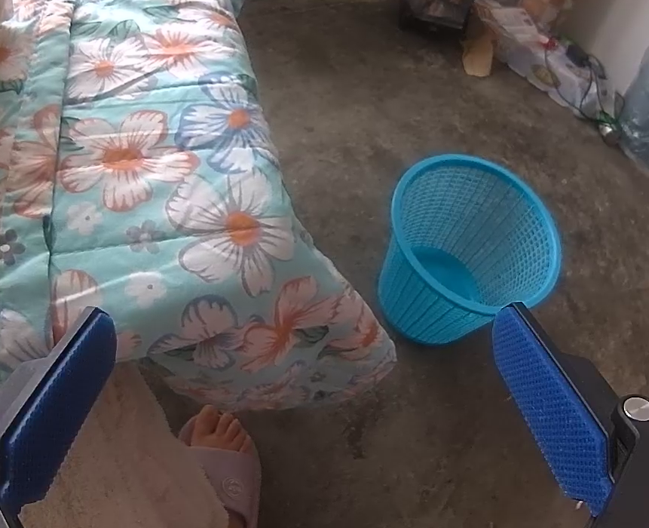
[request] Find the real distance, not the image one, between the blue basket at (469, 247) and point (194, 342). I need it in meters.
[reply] 0.636 meters.
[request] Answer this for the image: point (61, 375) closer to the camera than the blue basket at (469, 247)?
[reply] Yes.
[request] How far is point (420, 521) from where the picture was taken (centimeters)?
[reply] 59.4 centimeters.
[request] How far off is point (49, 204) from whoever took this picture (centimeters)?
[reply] 19.3 centimeters.
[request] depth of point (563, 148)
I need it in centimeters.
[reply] 104.2 centimeters.
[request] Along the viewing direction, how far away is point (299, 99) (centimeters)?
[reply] 94.8 centimeters.
